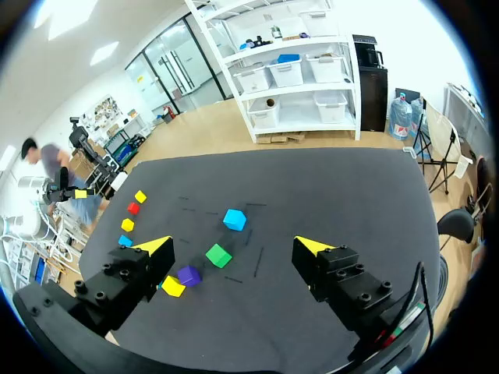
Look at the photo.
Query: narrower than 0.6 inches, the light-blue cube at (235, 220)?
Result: nope
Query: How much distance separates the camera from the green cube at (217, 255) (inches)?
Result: 10.4 inches
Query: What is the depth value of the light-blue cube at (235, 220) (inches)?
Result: 11.9 inches
